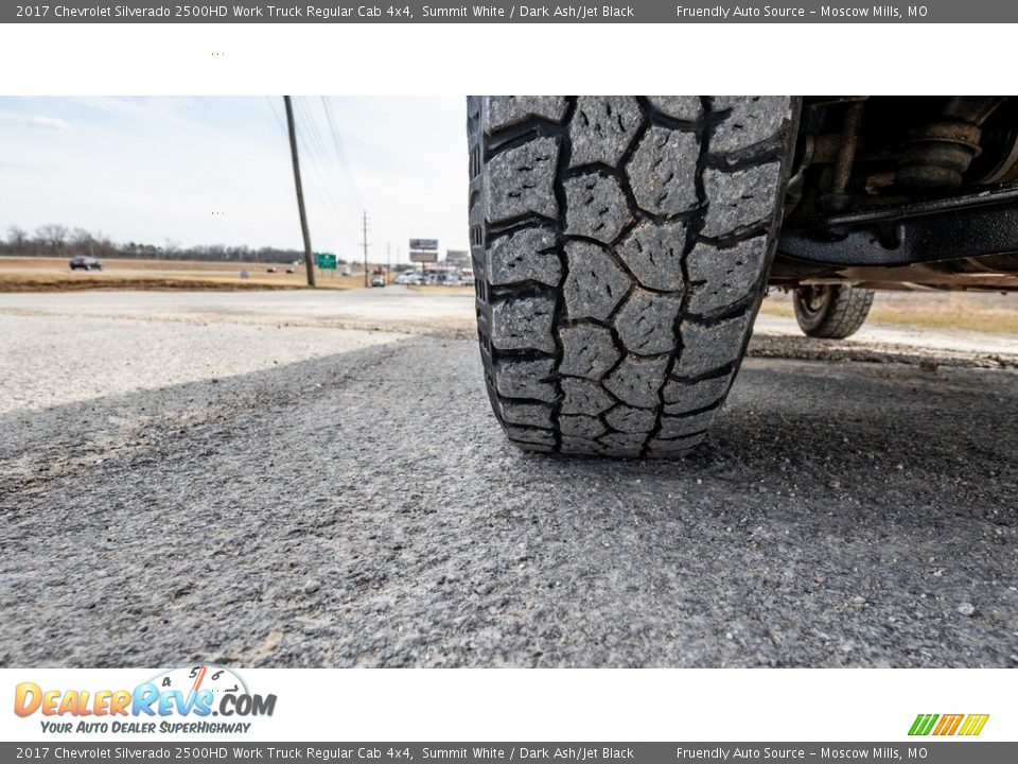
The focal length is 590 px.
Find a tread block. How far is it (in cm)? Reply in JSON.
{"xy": [665, 171], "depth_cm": 49.2}
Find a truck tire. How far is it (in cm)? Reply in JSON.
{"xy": [620, 261], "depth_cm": 52.0}
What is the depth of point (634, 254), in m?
0.515
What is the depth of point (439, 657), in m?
0.398
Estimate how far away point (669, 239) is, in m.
0.507
